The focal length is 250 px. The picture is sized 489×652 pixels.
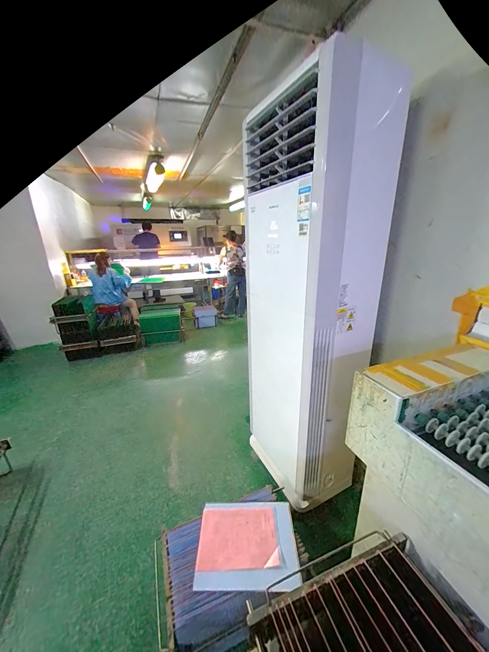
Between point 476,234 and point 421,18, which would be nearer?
point 476,234

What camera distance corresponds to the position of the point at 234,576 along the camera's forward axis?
0.937 meters

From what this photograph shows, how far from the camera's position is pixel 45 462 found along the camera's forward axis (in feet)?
6.070

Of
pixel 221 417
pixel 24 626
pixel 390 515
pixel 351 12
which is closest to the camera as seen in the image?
pixel 390 515

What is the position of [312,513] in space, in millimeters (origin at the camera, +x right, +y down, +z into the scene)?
(422, 1157, 1539)

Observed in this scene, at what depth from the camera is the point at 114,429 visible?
2257 millimetres

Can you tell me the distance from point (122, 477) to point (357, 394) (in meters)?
1.826

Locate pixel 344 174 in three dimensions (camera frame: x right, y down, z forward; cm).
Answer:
(35.8, -54.6, 89.7)

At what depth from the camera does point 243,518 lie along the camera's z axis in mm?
1131

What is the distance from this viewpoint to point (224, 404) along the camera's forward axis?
2772mm

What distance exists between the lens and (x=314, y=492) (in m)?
1.431

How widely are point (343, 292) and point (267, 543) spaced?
1.089m

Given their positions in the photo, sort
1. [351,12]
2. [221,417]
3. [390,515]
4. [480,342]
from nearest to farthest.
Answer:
1. [390,515]
2. [480,342]
3. [351,12]
4. [221,417]

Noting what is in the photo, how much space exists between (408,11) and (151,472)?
3.187m

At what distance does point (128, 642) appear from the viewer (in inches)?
39.45

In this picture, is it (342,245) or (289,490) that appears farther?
(289,490)

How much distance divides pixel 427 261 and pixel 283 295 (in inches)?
28.09

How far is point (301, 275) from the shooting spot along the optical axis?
134.8 cm

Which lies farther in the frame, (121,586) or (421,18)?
(421,18)

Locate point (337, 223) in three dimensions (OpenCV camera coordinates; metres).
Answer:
(0.359, -0.393, 0.959)

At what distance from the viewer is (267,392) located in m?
2.002

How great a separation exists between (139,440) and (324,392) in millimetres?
1730

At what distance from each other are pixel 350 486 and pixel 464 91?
79.45 inches
